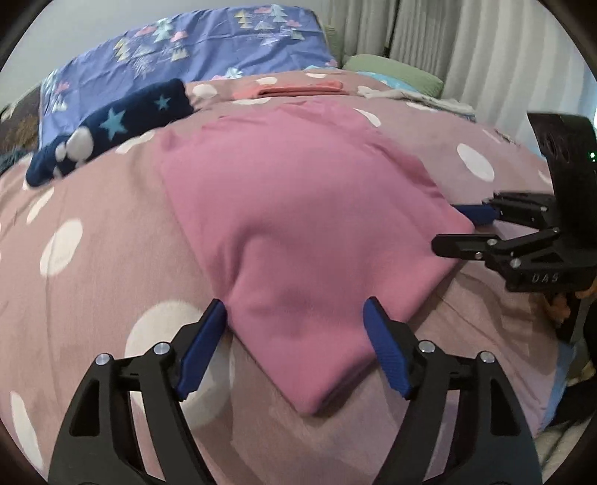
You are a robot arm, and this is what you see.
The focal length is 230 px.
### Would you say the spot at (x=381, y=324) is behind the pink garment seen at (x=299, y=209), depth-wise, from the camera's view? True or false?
false

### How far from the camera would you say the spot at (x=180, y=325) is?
approx. 10.4 centimetres

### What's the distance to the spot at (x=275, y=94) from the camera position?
approx. 34.1 centimetres

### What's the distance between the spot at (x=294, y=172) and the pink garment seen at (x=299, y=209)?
approx. 3.5 centimetres

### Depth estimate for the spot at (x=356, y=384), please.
approx. 9.3 centimetres

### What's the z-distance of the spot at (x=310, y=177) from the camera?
approx. 15.0 centimetres

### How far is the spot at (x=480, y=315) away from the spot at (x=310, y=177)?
approx. 15.4 centimetres

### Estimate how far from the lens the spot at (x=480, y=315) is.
approx. 11.3 centimetres

